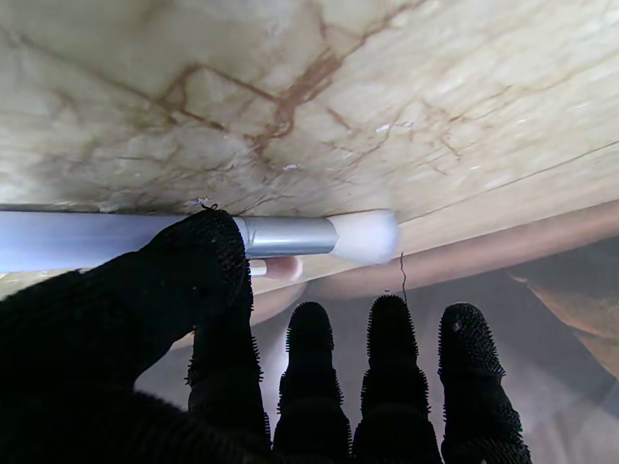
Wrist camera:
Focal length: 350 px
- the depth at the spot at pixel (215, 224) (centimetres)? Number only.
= 8.4
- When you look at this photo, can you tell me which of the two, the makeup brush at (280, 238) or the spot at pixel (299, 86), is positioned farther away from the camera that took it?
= makeup brush at (280, 238)
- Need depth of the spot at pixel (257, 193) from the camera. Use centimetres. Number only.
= 10.9
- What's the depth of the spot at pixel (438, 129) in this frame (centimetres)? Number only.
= 9.2
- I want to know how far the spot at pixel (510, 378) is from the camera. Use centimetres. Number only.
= 28.4
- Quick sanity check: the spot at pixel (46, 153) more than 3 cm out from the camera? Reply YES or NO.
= YES
